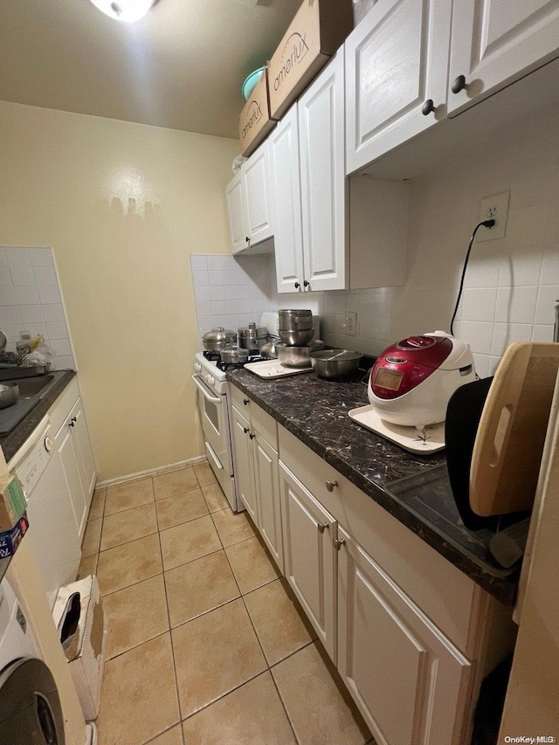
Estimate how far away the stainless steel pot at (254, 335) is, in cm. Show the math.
Edge pixels: (237, 336), (268, 336)
Physical size ≈ 22.7 cm
Apparent size = 268 - 237 = 31 px
Focal length ≈ 300 px
Distance from the camera = focal length × physical size / apparent size = 300 × 22.7 / 31 = 219.7 cm
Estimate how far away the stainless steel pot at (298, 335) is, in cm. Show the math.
Edge pixels: (279, 336), (314, 333)
Physical size ≈ 19.1 cm
Apparent size = √((314 - 279)² + (336 - 333)²) = 35 px
Distance from the camera = focal length × physical size / apparent size = 300 × 19.1 / 35 = 163.7 cm
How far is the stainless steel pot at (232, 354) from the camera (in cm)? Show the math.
Edge pixels: (220, 355), (249, 355)
Physical size ≈ 17.2 cm
Apparent size = 249 - 220 = 29 px
Distance from the camera = focal length × physical size / apparent size = 300 × 17.2 / 29 = 177.9 cm
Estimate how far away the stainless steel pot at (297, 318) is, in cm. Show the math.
Edge pixels: (278, 320), (313, 320)
Physical size ≈ 18.7 cm
Apparent size = 313 - 278 = 35 px
Distance from the camera = focal length × physical size / apparent size = 300 × 18.7 / 35 = 160.3 cm
